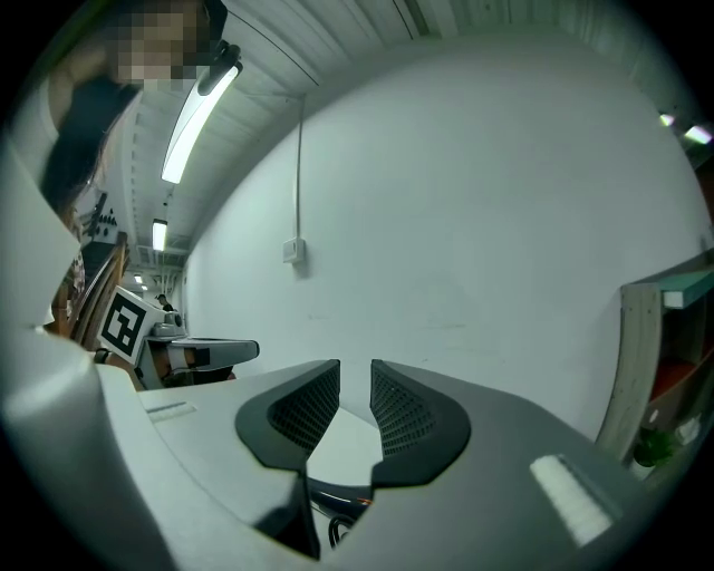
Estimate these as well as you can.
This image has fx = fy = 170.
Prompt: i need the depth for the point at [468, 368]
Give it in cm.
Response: approximately 34.0 cm

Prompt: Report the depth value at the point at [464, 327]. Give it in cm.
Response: approximately 35.6 cm

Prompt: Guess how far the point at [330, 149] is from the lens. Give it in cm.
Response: approximately 62.5 cm

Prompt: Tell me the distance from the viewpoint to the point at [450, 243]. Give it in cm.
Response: approximately 38.6 cm

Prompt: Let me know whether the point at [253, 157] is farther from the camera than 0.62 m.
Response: yes

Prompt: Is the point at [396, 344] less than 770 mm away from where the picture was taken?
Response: yes

